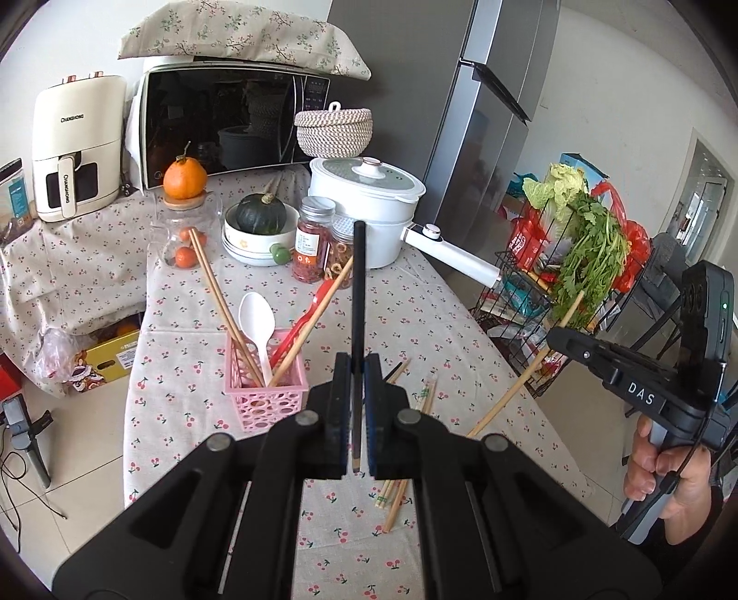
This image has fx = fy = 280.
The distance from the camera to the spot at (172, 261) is 17 in.
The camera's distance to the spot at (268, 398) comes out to 9 in.
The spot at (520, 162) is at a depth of 88 in.
